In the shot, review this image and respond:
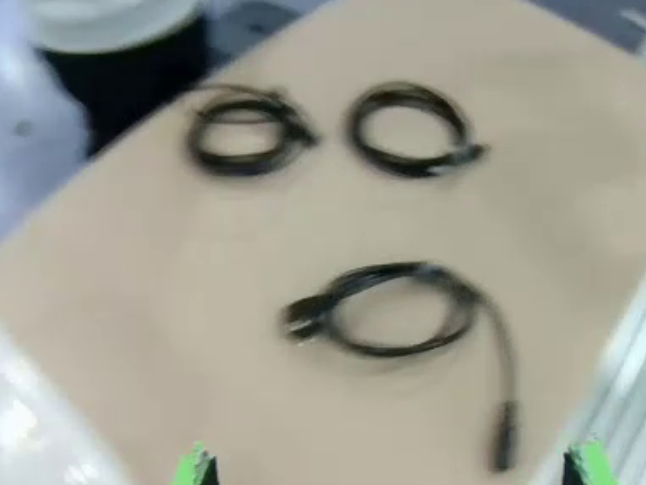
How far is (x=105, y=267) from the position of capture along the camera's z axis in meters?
0.620

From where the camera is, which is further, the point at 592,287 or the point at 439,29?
the point at 439,29

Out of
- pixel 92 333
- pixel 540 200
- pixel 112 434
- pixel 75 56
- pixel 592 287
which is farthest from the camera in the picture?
pixel 75 56

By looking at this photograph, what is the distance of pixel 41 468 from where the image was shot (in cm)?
48.5

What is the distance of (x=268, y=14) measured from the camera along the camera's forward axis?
5.601 feet

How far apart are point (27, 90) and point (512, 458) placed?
226.6 centimetres

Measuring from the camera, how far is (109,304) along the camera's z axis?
0.594 metres

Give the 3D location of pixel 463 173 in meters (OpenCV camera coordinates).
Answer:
(0.163, -0.082, 0.707)

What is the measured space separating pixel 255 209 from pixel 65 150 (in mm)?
1558

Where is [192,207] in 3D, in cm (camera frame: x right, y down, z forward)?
(-14.3, -3.9, 66.8)

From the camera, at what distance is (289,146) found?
2.323 feet

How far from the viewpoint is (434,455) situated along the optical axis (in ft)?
1.671

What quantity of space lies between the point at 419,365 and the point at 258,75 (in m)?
0.453

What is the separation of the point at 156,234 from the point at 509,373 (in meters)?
0.388

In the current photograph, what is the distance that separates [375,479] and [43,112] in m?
2.040

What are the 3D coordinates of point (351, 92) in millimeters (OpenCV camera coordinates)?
(35, -196, 789)

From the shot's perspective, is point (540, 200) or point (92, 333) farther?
point (540, 200)

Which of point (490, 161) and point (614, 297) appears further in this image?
point (490, 161)

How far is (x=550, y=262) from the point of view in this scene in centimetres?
63.6

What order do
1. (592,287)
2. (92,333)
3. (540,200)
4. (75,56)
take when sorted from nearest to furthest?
(92,333) < (592,287) < (540,200) < (75,56)

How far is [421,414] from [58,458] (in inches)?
13.01

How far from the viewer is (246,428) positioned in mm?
521

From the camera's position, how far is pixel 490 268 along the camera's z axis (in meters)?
0.628
